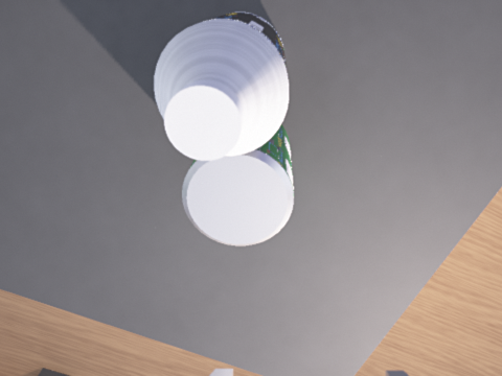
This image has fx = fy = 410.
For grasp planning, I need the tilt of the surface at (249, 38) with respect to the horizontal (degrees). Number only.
61

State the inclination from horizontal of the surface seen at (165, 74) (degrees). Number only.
60

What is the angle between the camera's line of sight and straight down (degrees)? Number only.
25

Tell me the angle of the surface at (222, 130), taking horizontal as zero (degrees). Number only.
0

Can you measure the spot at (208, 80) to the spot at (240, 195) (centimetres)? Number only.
11.3

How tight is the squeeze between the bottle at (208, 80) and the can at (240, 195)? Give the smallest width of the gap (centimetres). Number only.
0.4

